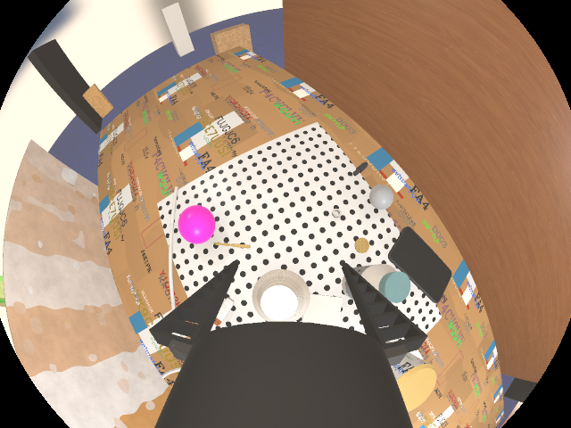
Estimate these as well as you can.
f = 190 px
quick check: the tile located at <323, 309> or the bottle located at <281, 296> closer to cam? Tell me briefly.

The bottle.

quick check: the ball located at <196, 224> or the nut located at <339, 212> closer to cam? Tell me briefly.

The ball.

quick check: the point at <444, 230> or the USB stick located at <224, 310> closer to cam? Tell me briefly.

The USB stick located at <224, 310>.

